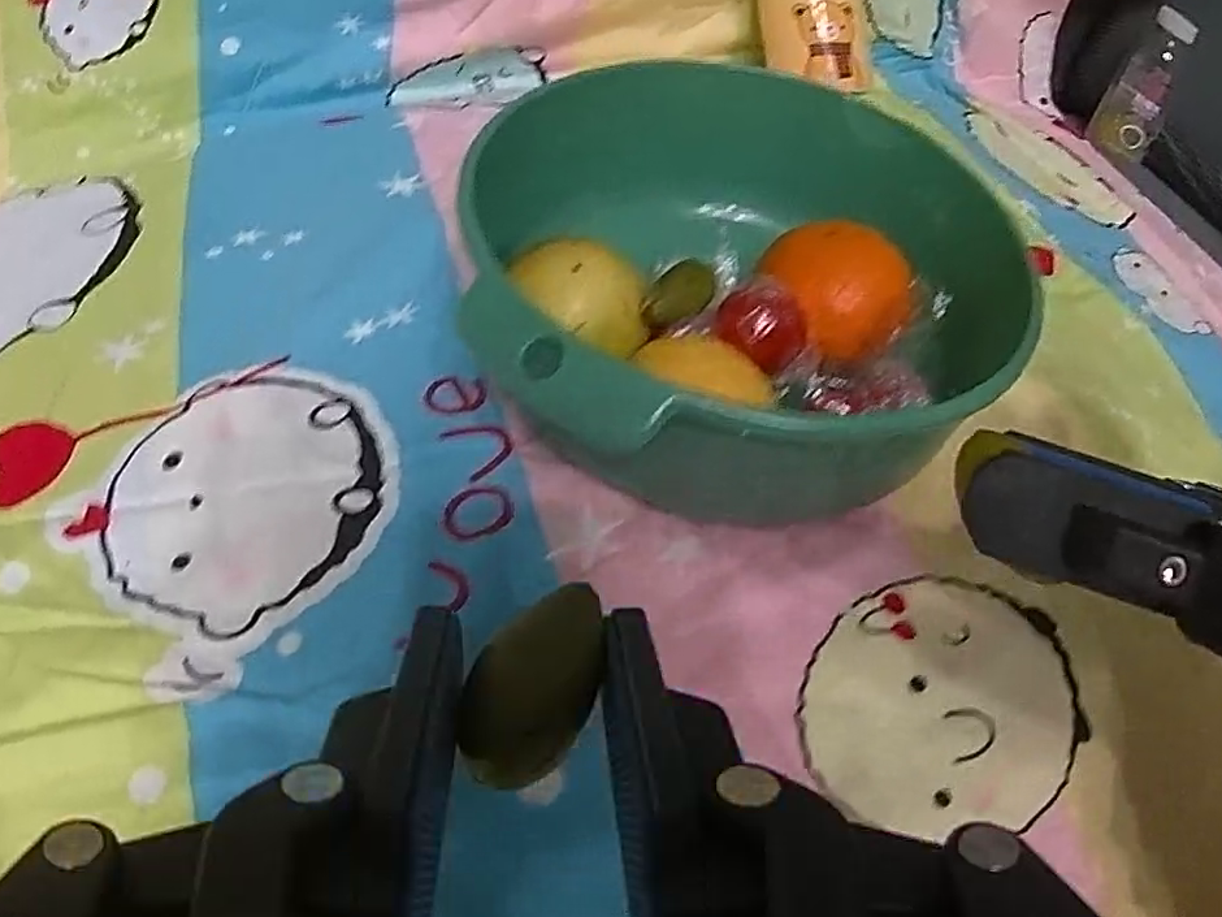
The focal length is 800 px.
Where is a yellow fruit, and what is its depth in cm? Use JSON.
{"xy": [590, 289], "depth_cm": 25.9}
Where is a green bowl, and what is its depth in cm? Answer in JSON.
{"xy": [649, 160], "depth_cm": 33.5}
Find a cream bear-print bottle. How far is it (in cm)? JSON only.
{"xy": [807, 8], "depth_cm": 42.4}
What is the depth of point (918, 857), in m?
0.07
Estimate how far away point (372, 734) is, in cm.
9.1
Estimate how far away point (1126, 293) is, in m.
0.38
